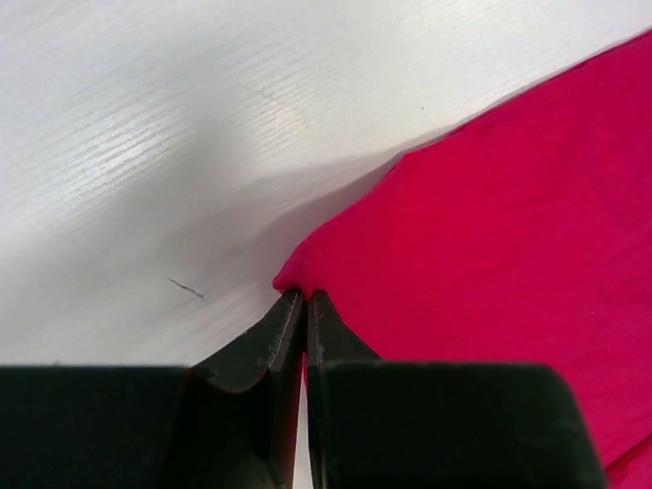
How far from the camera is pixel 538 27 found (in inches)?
7.24

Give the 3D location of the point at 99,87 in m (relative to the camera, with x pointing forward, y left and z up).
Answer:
(0.149, 0.083, 0.058)

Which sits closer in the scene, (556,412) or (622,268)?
(556,412)

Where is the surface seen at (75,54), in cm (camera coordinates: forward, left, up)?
(14.5, 9.0, 6.8)

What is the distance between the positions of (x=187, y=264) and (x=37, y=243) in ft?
0.188

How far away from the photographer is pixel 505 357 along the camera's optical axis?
0.759 feet

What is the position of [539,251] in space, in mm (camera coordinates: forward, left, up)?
(218, -114, -4)

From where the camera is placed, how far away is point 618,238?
23.0 centimetres

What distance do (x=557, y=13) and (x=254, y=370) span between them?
0.205m

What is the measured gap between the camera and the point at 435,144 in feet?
0.610

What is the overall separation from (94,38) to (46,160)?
0.158 ft

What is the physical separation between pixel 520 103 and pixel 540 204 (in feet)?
0.171

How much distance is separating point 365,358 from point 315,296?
5.1 cm

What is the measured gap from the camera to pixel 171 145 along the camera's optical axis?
16.1cm

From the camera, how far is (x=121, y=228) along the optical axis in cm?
16.4

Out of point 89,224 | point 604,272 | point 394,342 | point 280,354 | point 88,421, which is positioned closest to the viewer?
point 88,421

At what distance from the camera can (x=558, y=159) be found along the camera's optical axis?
207 millimetres

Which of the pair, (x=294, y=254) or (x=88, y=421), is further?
(x=294, y=254)

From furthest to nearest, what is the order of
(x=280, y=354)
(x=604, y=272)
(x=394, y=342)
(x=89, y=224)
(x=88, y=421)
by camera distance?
(x=604, y=272) > (x=394, y=342) > (x=89, y=224) > (x=280, y=354) > (x=88, y=421)

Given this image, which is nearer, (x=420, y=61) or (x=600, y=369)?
(x=420, y=61)

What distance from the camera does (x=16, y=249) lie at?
15.7 cm

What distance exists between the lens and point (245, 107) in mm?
164

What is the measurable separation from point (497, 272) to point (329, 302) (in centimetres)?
12.5
